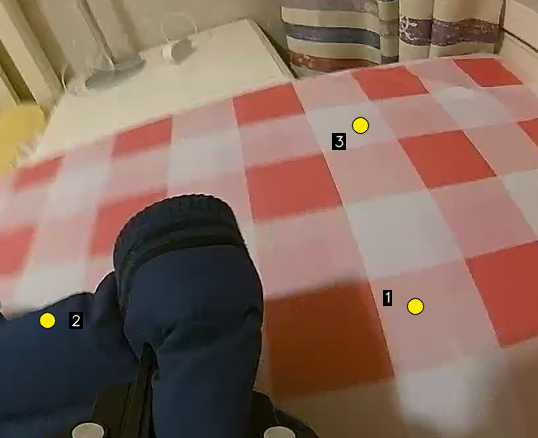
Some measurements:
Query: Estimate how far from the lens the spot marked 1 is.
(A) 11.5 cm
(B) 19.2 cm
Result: B
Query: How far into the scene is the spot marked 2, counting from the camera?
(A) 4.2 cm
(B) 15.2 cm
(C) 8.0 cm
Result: B
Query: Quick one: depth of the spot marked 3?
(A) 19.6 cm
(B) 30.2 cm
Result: B
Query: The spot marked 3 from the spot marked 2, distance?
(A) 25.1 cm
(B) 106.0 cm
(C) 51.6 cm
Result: A
